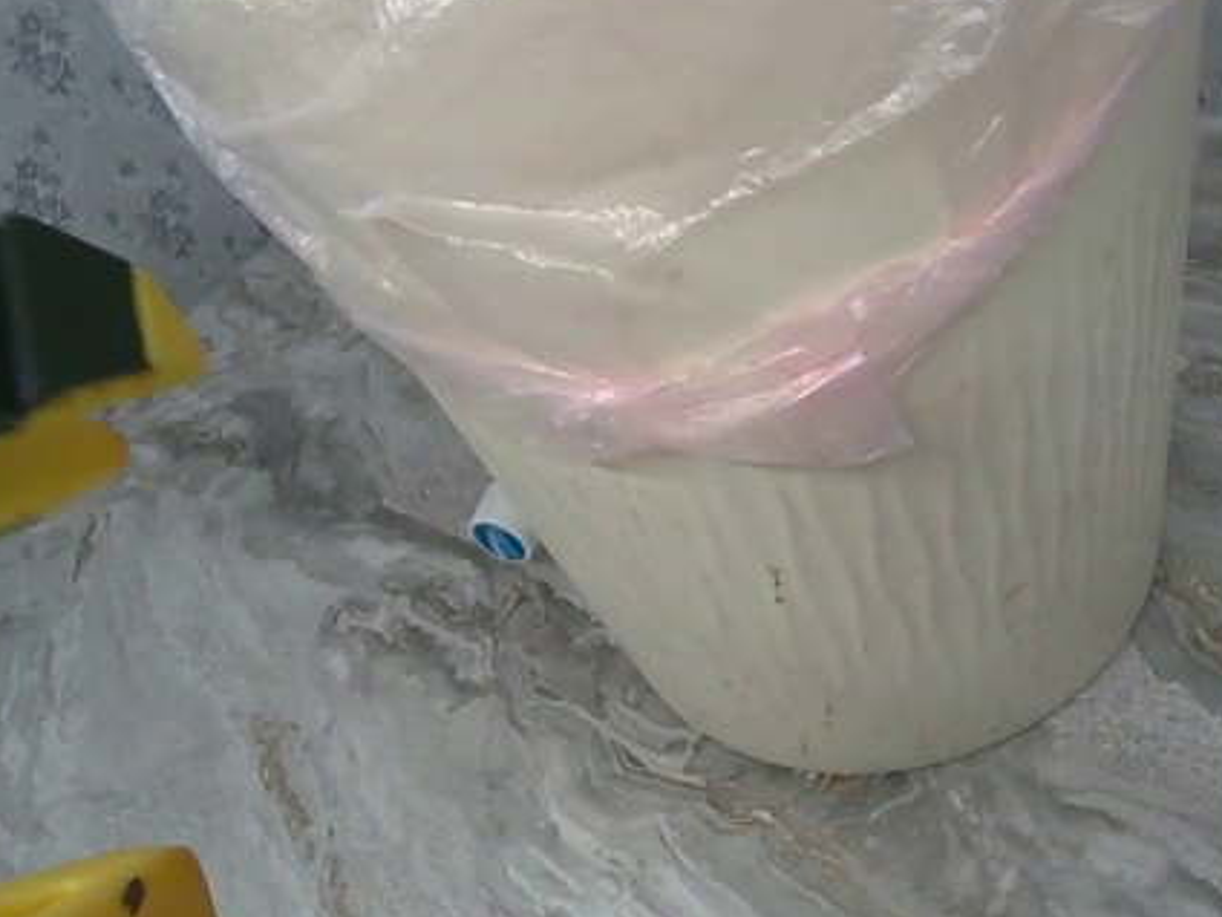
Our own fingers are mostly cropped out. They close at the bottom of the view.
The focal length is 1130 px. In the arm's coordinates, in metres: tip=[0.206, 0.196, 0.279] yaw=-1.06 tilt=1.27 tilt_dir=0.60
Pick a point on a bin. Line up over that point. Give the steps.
Bin: at (736, 134)
Going straight down, the gripper lands: below the image
Offset right in the image ≈ -0.002 m
Offset up in the image ≈ 0.126 m
Image right, in the arm's axes = (cos(yaw), sin(yaw)) = (cos(-1.06), sin(-1.06)) = (0.489, -0.872)
Image up, in the arm's axes = (-sin(yaw), cos(yaw)) = (0.872, 0.489)
Move = offset right × image right + offset up × image up = -0.002 × (0.489, -0.872) + 0.126 × (0.872, 0.489) = (0.109, 0.063) m
New position = tip + move = (0.206, 0.196) + (0.109, 0.063) = (0.315, 0.259) m
Length of the move = √(0.109² + 0.063²) = 0.126 m
Lined up before the move (within 0.02 m)? 0.126 ≥ 0.02, so no
